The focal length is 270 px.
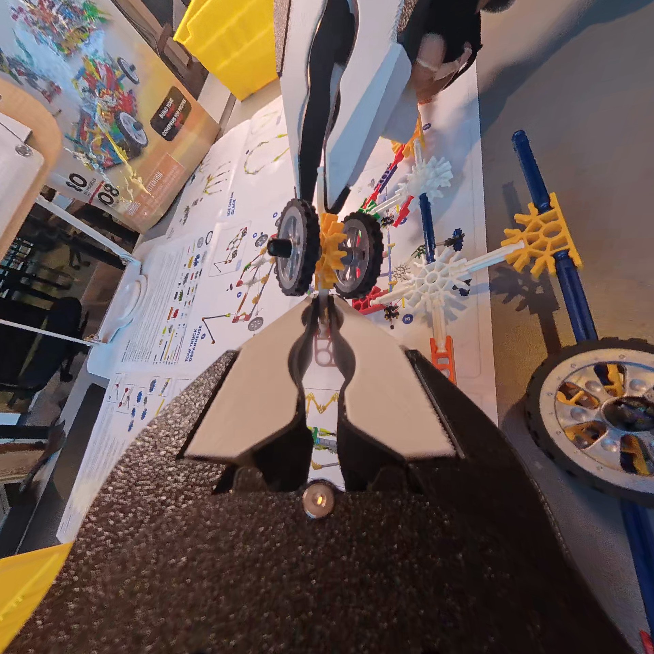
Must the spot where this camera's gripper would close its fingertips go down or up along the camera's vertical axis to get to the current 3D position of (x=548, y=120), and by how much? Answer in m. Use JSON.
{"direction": "up", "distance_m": 0.110}

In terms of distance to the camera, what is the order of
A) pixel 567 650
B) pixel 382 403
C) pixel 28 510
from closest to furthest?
pixel 567 650
pixel 382 403
pixel 28 510

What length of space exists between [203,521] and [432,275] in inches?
5.81

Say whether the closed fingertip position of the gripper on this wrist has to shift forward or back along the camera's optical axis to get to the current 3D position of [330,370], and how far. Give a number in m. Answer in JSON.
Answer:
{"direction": "forward", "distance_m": 0.038}

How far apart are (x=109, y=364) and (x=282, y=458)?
429 mm

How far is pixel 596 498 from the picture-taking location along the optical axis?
10.6 cm

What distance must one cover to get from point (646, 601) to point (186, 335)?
0.342 m

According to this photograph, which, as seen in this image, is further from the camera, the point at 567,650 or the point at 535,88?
the point at 535,88

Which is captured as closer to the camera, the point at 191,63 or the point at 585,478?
the point at 585,478

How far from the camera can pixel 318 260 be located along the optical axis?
12.8 cm

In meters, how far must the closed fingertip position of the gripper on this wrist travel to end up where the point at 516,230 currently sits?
0.096

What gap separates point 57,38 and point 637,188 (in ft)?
1.875

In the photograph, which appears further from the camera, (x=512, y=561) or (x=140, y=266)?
(x=140, y=266)

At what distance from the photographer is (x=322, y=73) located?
0.134m

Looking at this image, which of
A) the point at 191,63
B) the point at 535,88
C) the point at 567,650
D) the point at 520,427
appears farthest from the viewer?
the point at 191,63

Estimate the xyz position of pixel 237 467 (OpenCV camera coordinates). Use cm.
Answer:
(-2.0, 3.2, 6.2)

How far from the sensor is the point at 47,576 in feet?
0.532

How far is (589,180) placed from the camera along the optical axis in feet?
0.469

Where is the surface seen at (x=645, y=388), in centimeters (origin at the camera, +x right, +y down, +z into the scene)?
(9.1, 1.7, 7.8)

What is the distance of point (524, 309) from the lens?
0.460 feet

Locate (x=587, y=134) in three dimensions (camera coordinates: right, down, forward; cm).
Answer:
(14.3, -10.6, 15.1)

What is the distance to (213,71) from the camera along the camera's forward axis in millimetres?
403

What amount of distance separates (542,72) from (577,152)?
7.3cm

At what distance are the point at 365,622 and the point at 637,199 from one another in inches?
7.74

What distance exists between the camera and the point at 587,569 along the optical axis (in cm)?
10.2

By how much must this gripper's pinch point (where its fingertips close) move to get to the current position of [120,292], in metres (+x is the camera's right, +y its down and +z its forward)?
(-0.341, -0.043, 0.300)

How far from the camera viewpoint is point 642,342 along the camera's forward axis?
80 mm
